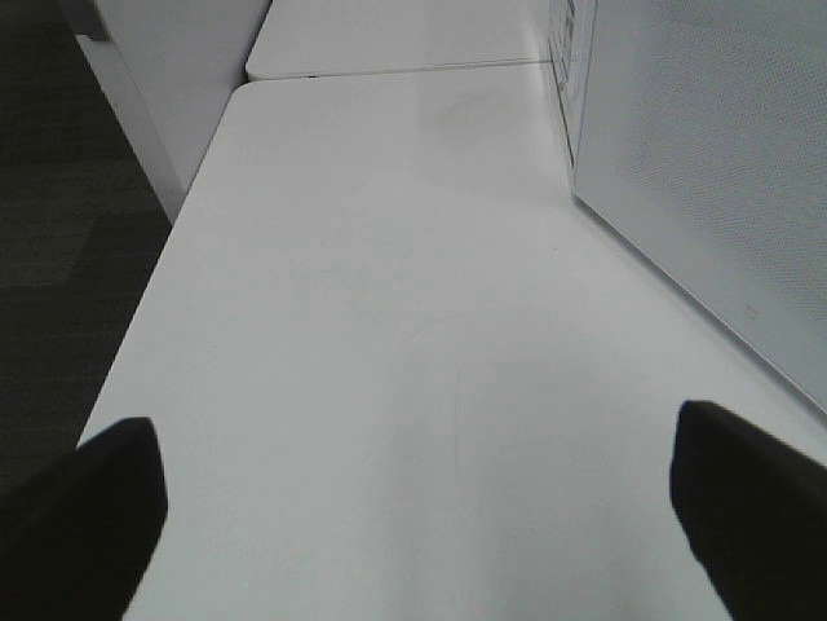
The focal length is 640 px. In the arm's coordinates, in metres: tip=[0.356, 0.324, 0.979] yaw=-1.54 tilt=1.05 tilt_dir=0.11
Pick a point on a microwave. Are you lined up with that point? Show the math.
Microwave: at (693, 100)
Where the gripper would land if it went straight down: below the picture
Offset right in the picture ≈ 0.150 m
Offset up in the picture ≈ 0.266 m
Picture right, in the arm's axes = (cos(yaw), sin(yaw)) = (cos(-1.54), sin(-1.54)) = (0.031, -1.000)
Picture up, in the arm's axes = (-sin(yaw), cos(yaw)) = (1.000, 0.031)
Move = offset right × picture right + offset up × picture up = 0.150 × (0.031, -1.000) + 0.266 × (1.000, 0.031) = (0.271, -0.142) m
Target = tip + move = (0.356, 0.324) + (0.271, -0.142) = (0.627, 0.182) m
Length of the move = √(0.271² + (-0.142)²) = 0.306 m
Lined up (within 0.02 m)? 0.306 ≥ 0.02, so no
